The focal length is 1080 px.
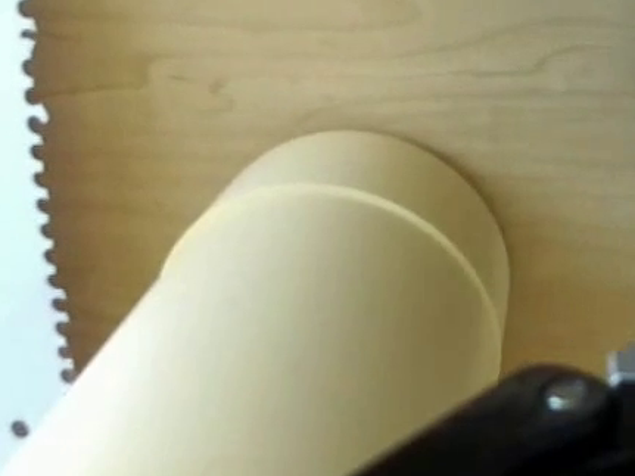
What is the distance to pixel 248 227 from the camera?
0.908ft

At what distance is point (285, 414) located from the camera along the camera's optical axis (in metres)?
0.210

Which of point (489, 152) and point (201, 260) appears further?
point (489, 152)

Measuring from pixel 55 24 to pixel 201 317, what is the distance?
0.128 meters

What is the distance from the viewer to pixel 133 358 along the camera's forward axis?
229mm

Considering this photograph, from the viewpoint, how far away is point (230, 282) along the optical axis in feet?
0.821

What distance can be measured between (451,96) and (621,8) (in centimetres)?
5.5

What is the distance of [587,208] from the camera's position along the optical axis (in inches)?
12.44

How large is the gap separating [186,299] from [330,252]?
3.5 centimetres

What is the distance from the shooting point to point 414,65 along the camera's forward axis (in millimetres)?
307

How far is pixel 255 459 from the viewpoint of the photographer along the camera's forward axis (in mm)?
198

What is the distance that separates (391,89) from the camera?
312 mm

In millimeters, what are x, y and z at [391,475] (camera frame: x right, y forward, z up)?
(7, 107, -23)

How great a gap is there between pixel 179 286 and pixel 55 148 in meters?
0.104

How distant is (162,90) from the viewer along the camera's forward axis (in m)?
0.329

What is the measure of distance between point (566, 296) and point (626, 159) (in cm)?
5.2

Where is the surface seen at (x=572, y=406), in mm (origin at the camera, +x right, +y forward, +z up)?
(28, 116, -18)

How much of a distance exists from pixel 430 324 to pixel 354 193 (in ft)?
0.154

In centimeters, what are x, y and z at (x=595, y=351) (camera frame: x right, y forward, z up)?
(9.0, 34.1, -3.7)
